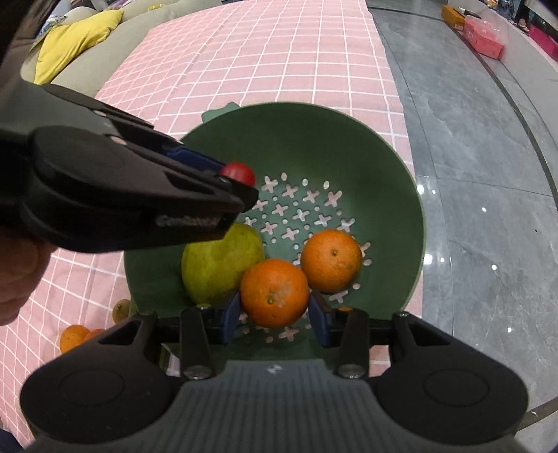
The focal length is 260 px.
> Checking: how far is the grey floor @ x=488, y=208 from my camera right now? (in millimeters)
607 millimeters or so.
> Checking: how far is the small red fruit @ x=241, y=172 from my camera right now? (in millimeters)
174 millimeters or so.
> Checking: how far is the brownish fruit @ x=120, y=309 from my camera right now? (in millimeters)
208 millimeters or so.
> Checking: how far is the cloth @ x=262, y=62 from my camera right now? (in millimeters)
355 millimeters or so.
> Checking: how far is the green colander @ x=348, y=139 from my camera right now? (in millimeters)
185 millimeters or so.
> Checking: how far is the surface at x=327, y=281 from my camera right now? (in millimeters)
183 millimeters or so.
